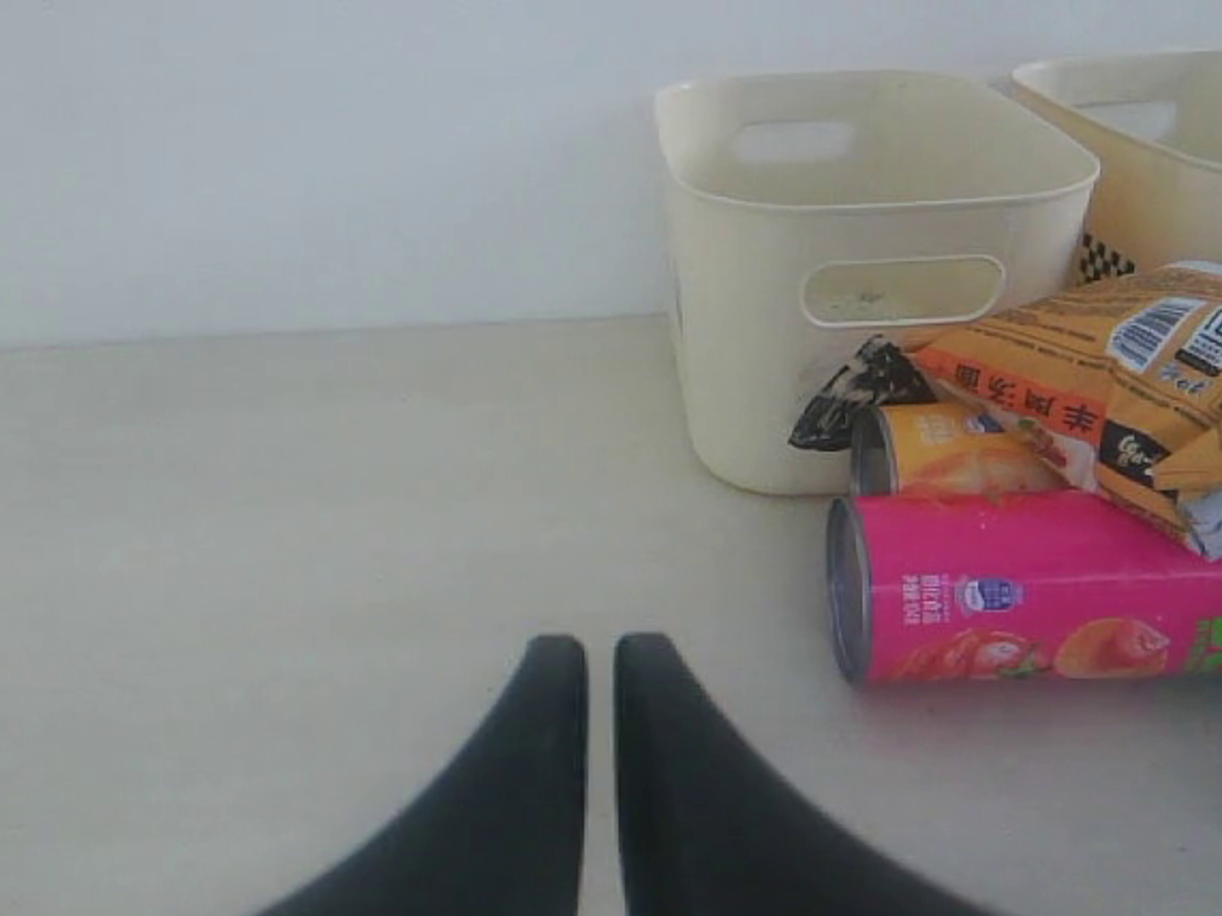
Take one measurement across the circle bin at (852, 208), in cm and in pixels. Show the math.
Real size ≈ 16.2 cm
Edge pixels: (675, 295), (1070, 261)
Size in the image = √((1070 − 675)² + (295 − 261)²) = 396 px
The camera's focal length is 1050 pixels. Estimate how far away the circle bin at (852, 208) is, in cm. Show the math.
Distance from the camera = focal length × real size ÷ size in the image = 1050 × 16.2 ÷ 396 = 43.0 cm
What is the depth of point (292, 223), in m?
0.64
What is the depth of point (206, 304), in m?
0.67
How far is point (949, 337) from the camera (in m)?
0.40
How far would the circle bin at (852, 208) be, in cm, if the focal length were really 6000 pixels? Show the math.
Distance from the camera = focal length × real size ÷ size in the image = 6000 × 16.2 ÷ 396 = 245.5 cm
